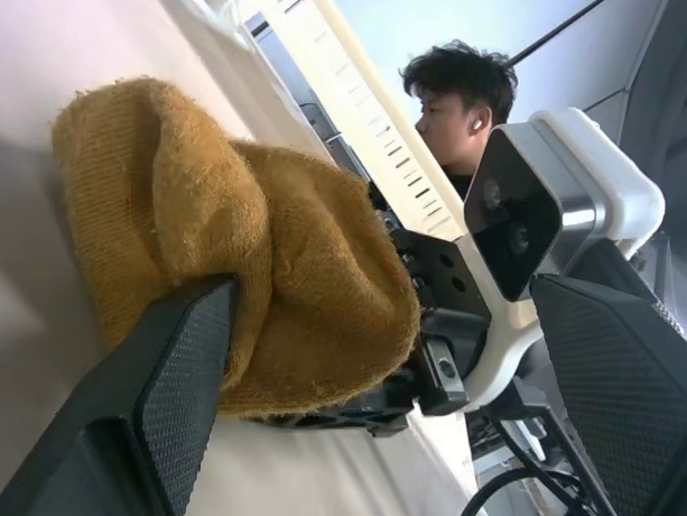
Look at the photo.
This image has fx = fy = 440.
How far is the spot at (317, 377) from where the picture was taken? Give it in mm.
105 mm.

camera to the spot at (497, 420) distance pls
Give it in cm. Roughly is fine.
17 cm.

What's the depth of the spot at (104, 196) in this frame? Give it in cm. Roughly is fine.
10 cm.

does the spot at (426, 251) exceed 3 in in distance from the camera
Yes.

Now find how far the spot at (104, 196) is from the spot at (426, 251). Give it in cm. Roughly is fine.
10 cm.

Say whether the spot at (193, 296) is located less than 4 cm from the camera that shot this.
No.

